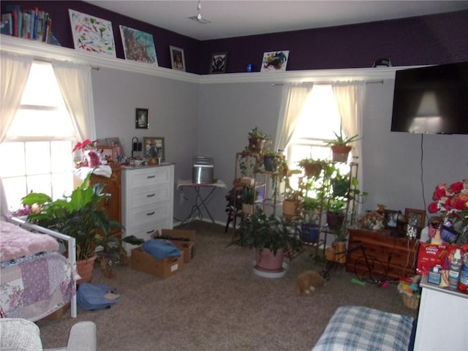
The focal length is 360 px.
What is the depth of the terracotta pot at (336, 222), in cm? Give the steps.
Edge pixels: (335, 212), (335, 230)
Actual size ≈ 19.6 cm
Size in the image = 230 − 212 = 18 px
Depth = focal length × actual size / size in the image = 360 × 19.6 / 18 = 392.0 cm
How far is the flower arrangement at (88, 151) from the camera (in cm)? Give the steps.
Edge pixels: (72, 152), (99, 152)
Actual size ≈ 26.4 cm
Size in the image = 99 − 72 = 27 px
Depth = focal length × actual size / size in the image = 360 × 26.4 / 27 = 352.0 cm
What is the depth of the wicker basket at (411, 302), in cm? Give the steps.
Edge pixels: (401, 298), (419, 298)
Actual size ≈ 14.8 cm
Size in the image = 419 − 401 = 18 px
Depth = focal length × actual size / size in the image = 360 × 14.8 / 18 = 296.0 cm
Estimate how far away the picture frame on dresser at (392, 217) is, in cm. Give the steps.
Edge pixels: (392, 209), (392, 228)
Actual size ≈ 18.9 cm
Size in the image = 228 − 209 = 19 px
Depth = focal length × actual size / size in the image = 360 × 18.9 / 19 = 358.1 cm
